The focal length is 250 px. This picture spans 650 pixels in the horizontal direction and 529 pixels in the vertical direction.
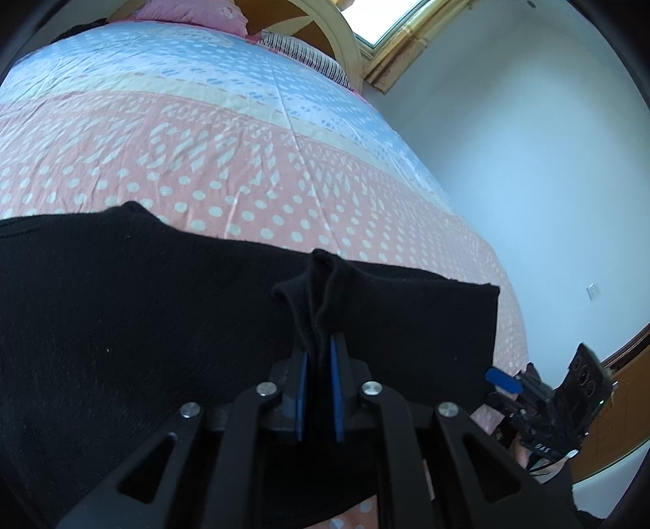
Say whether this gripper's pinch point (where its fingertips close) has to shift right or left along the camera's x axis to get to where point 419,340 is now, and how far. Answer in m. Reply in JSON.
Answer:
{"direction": "right", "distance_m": 0.069}

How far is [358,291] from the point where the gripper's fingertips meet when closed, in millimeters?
36

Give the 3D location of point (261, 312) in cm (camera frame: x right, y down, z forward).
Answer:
(-2.8, 1.7, 11.8)

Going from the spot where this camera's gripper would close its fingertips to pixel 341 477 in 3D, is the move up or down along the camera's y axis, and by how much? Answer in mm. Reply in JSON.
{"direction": "down", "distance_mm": 59}

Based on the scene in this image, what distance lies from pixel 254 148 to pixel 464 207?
1.665 metres

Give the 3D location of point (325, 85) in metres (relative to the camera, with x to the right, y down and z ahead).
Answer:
(0.030, -0.757, 0.763)

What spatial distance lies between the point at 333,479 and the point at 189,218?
0.165m

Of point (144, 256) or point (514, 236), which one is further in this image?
point (514, 236)

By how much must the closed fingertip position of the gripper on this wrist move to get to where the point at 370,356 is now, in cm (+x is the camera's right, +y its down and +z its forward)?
(3.0, 0.9, 0.2)

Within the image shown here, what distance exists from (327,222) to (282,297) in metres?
0.108

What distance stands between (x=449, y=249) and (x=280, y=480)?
39.7 cm

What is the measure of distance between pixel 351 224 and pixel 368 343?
0.134m

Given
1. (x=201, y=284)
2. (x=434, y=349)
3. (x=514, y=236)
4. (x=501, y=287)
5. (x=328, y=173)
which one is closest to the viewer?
(x=201, y=284)

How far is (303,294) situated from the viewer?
0.122 metres

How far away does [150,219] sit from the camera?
3.88 inches

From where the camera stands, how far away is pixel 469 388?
18.4 cm

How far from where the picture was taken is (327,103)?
52.9 centimetres

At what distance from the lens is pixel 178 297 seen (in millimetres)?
95

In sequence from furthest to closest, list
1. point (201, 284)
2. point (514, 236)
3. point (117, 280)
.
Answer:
point (514, 236) > point (201, 284) > point (117, 280)

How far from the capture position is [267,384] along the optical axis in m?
0.076

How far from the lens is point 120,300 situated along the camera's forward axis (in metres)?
0.077

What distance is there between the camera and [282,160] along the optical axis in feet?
0.758

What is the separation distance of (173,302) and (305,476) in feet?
0.314

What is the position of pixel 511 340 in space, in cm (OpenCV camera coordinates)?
(39.7, 12.8, 38.4)

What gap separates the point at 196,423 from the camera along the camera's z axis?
0.182 feet

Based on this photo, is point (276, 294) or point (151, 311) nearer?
point (151, 311)
